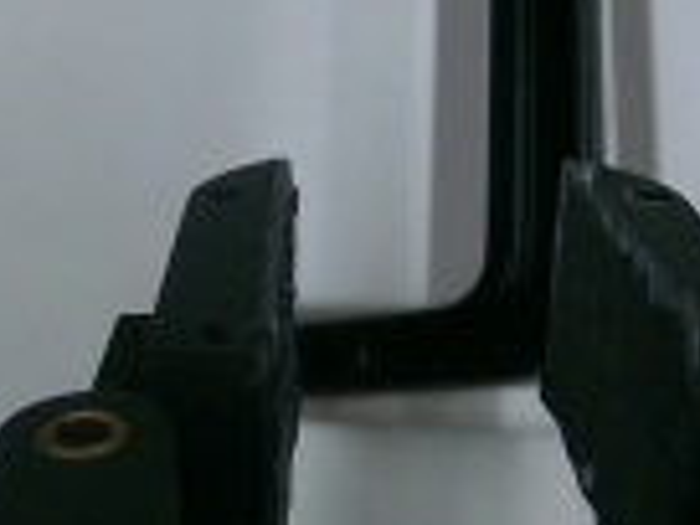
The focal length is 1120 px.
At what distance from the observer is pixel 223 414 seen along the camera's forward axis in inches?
3.04

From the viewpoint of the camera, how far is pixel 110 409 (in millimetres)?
74

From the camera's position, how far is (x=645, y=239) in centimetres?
9.1

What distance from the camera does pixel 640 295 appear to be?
87mm

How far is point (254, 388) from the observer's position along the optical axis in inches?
3.02

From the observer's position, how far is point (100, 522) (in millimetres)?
64

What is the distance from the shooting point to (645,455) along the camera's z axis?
86 millimetres
